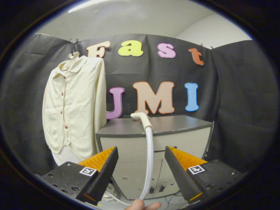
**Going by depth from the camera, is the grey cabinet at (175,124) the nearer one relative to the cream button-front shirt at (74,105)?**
no

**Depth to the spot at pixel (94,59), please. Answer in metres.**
0.400 metres

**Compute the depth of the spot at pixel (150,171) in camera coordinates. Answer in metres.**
0.221 metres

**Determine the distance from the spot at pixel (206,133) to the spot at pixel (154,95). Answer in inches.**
20.4 inches

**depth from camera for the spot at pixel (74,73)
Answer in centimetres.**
36.5 centimetres

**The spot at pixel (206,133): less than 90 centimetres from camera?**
yes

